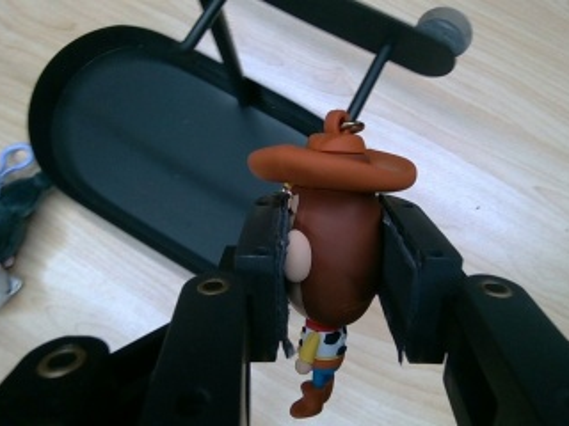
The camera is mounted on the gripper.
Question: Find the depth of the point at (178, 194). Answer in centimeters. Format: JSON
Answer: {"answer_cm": 32.9}

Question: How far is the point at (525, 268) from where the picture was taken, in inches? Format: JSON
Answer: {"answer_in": 12.1}

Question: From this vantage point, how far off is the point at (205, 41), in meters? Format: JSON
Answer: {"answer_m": 0.351}

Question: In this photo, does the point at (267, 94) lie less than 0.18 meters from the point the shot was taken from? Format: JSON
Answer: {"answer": false}

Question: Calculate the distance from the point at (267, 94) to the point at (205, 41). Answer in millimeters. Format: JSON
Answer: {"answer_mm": 83}

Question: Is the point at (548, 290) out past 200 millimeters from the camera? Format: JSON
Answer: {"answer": true}

